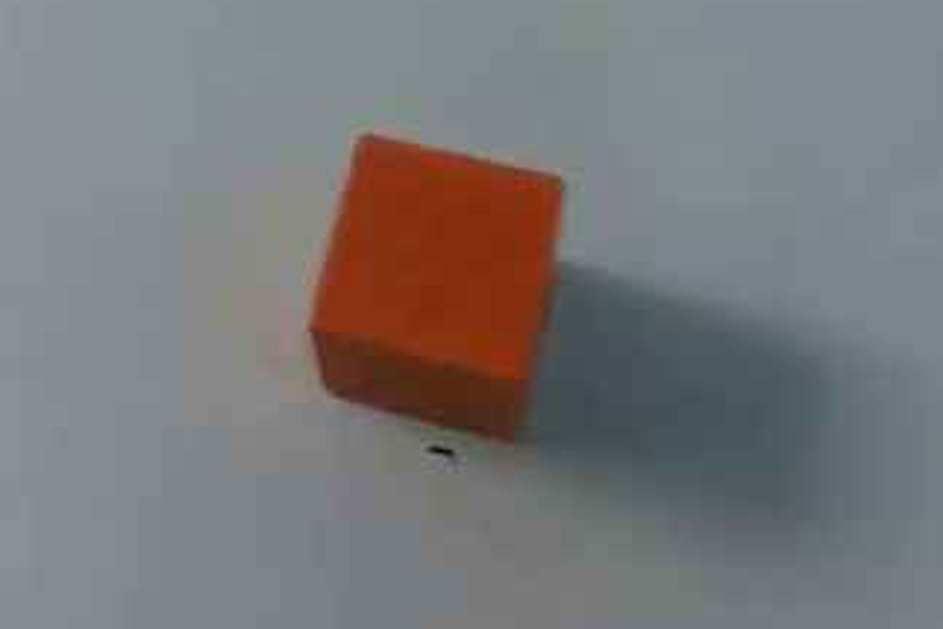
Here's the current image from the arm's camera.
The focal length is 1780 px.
A gripper closing on the orange cube at (439, 257) needs an opening of about 4.9 centimeters.
